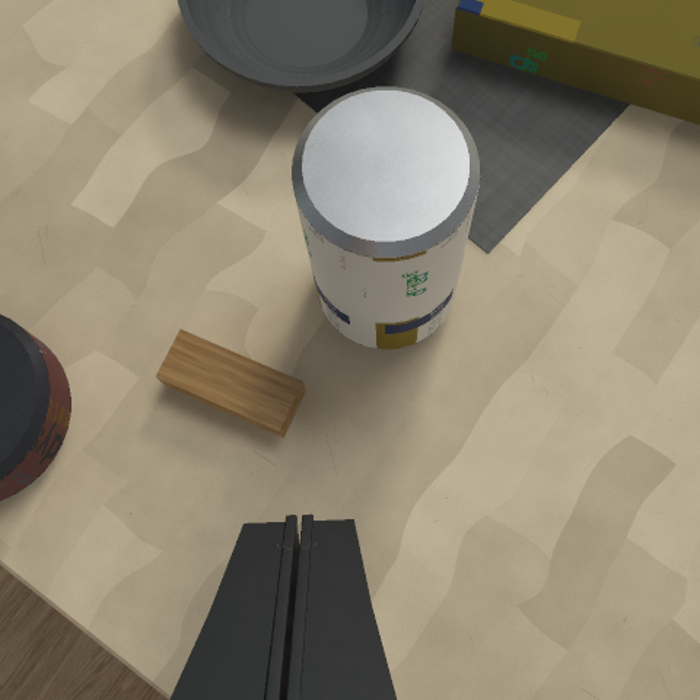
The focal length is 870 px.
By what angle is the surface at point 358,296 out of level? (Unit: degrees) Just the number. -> 90
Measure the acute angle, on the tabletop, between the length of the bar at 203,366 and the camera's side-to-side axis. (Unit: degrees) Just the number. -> 24
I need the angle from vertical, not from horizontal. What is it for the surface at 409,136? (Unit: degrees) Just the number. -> 90
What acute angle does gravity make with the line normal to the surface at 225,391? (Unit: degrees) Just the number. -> 0
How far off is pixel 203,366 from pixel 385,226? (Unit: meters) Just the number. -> 0.135
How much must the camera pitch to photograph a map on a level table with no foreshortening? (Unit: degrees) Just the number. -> 16
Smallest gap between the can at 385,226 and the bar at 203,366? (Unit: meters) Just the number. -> 0.030
